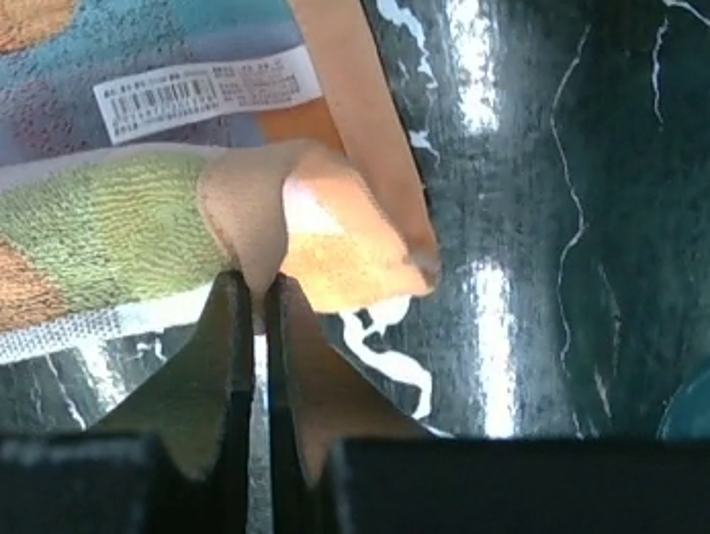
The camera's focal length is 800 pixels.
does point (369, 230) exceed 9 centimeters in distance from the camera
yes
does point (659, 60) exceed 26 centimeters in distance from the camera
no
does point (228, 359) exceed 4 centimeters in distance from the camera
yes
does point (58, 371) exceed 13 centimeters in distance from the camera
yes
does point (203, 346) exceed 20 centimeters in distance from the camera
no
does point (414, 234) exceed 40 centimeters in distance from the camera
no
